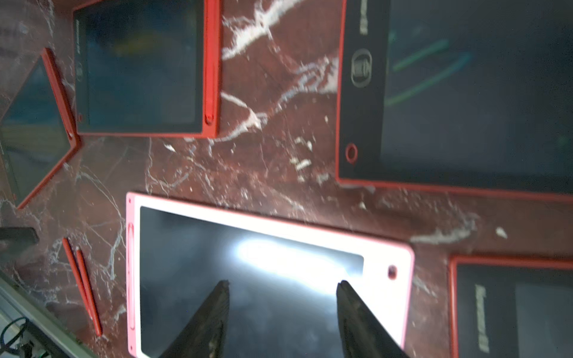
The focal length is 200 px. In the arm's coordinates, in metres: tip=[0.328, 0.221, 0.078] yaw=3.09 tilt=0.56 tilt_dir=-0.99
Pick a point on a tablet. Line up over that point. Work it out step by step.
Tablet: at (283, 262)
Going straight down, the gripper lands at: (311, 245)
Gap right in the image ~ -0.024 m
Gap up in the image ~ -0.016 m
Image right, in the arm's axes = (cos(yaw), sin(yaw)) = (cos(3.09), sin(3.09)) = (-0.999, 0.052)
Image up, in the arm's axes = (-sin(yaw), cos(yaw)) = (-0.052, -0.999)
Move = gap right * image right + gap up * image up = -0.024 * (-0.999, 0.052) + (-0.016) * (-0.052, -0.999) = (0.025, 0.015) m
New position = tip + move = (0.328, 0.221) + (0.025, 0.015) = (0.353, 0.236) m
Distance to move = sqrt(0.025**2 + 0.015**2) = 0.029 m
Lined up before the move (within 0.02 m)? 0.029 >= 0.02, so no
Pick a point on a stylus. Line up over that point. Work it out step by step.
Stylus: at (78, 251)
Going straight down, the gripper lands at: (311, 245)
Gap right in the image ~ -0.330 m
Gap up in the image ~ -0.052 m
Image right, in the arm's axes = (cos(yaw), sin(yaw)) = (cos(3.09), sin(3.09)) = (-0.999, 0.052)
Image up, in the arm's axes = (-sin(yaw), cos(yaw)) = (-0.052, -0.999)
Move = gap right * image right + gap up * image up = -0.330 * (-0.999, 0.052) + (-0.052) * (-0.052, -0.999) = (0.332, 0.035) m
New position = tip + move = (0.328, 0.221) + (0.332, 0.035) = (0.660, 0.256) m
Distance to move = sqrt(0.332**2 + 0.035**2) = 0.334 m
Lined up before the move (within 0.02 m)? 0.334 >= 0.02, so no
